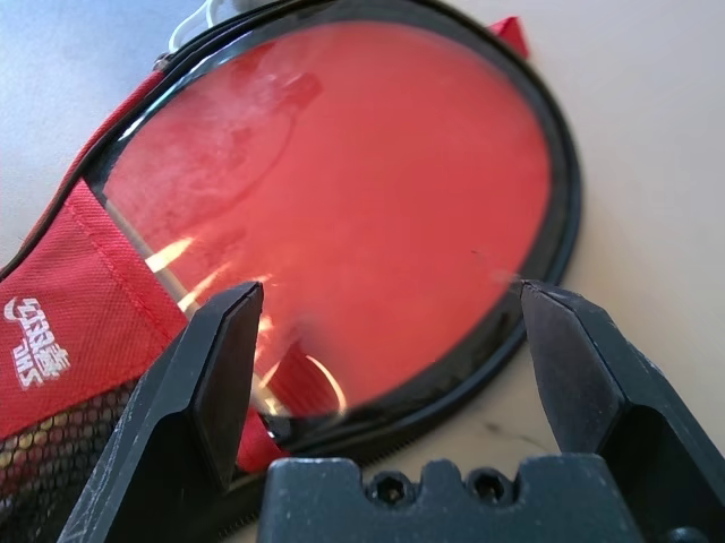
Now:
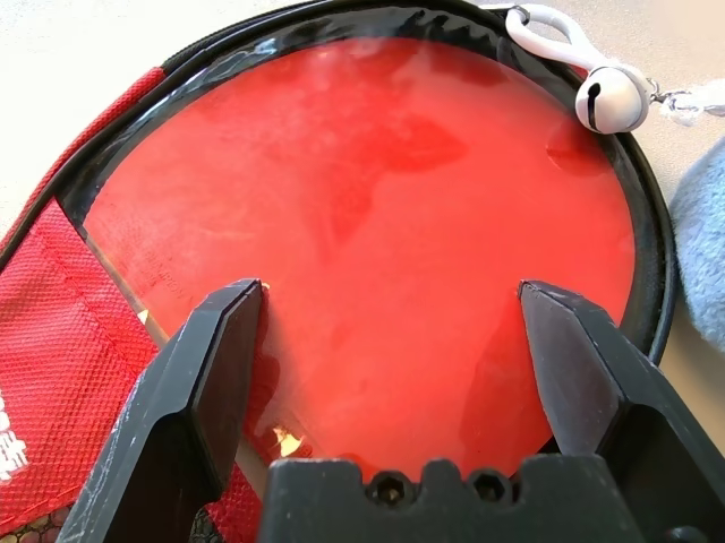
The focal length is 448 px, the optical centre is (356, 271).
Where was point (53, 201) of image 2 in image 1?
[81, 180]
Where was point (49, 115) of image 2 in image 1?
[77, 115]
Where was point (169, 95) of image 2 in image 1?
[167, 91]
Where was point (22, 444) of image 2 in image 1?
[64, 351]
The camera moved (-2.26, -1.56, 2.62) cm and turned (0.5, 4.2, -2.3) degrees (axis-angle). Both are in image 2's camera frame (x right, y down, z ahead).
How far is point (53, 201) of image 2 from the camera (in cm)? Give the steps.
In image 1: (81, 180)
Lens distortion: small
Without the rotation = (81, 180) rotated by (-0.5, -4.2, 2.3) degrees = (38, 168)
Parallax in y = 168 - 201 = -33 px
Pixels from centre = 168 - 271 = -103 px
Depth = (focal length * move down - pixels from centre * move ahead) / parallax = (448 * (-1.56) - (-103) * 2.62) / (-33) = (-698.88 - (-269.86)) / (-33) = -429.02 / (-33) = 13.0 cm
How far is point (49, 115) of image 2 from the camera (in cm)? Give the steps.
In image 1: (77, 115)
Lens distortion: small
Without the rotation = (77, 115) rotated by (-0.5, -4.2, 2.3) degrees = (37, 99)
Parallax in y = 99 - 115 = -16 px
Pixels from centre = 99 - 271 = -172 px
Depth = (focal length * move down - pixels from centre * move ahead) / parallax = (448 * (-1.56) - (-172) * 2.62) / (-16) = (-698.88 - (-450.64)) / (-16) = -248.24 / (-16) = 15.5 cm
